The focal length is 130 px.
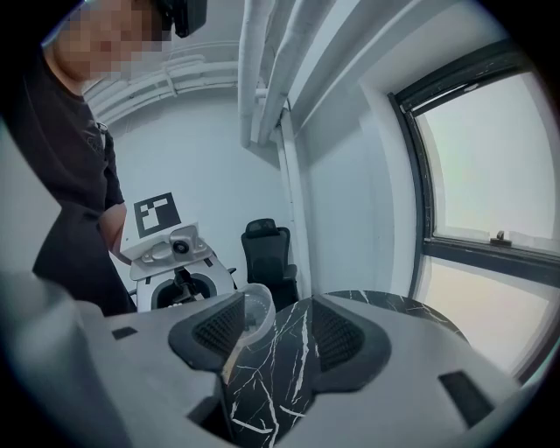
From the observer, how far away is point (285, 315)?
53.1 cm

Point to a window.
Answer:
(490, 174)

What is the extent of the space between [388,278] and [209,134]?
1.93 m

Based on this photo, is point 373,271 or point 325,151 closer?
point 373,271

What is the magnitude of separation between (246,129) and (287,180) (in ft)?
2.00

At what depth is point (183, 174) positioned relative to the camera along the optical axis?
3.699ft

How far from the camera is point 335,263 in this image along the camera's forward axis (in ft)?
3.11

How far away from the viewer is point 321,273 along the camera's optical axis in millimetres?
1179

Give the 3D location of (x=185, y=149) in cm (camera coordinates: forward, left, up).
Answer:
(111.0, 102.5, 84.3)

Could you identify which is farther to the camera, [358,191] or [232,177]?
[232,177]

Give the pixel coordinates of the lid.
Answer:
(253,314)

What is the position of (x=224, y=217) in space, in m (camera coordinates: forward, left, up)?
(1.263, 0.567, 0.107)

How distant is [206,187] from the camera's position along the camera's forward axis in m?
1.21

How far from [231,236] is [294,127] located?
1223mm

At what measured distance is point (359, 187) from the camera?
0.63 metres

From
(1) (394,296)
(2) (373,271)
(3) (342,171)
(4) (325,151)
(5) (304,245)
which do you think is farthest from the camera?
(5) (304,245)

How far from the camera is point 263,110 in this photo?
835 mm

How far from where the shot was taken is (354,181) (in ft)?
2.14

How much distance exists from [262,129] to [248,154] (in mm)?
316
